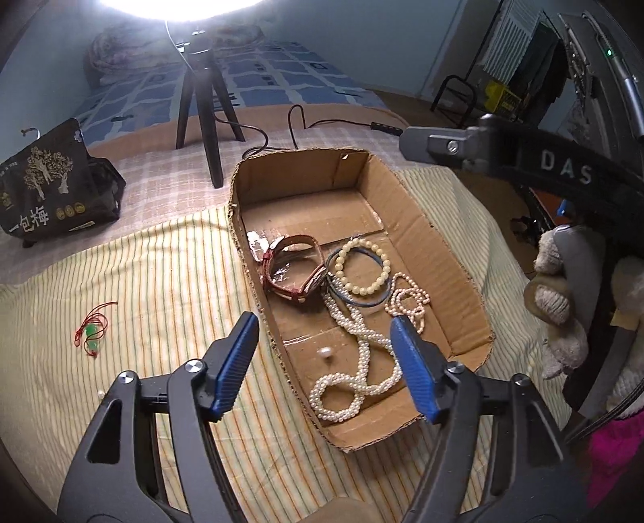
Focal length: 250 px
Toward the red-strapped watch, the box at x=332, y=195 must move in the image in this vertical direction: down.
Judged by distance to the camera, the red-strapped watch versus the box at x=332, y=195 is closer.
